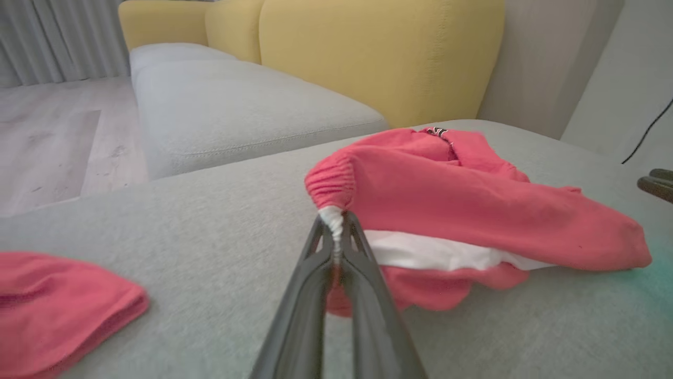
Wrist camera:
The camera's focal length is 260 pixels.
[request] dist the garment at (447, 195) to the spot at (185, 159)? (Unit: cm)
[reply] 44.5
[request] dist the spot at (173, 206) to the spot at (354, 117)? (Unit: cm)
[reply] 48.4
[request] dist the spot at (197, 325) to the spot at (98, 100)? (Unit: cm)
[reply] 248.0
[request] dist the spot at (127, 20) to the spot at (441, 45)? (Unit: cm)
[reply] 249.1
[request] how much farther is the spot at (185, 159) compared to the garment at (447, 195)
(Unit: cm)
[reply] 29.2
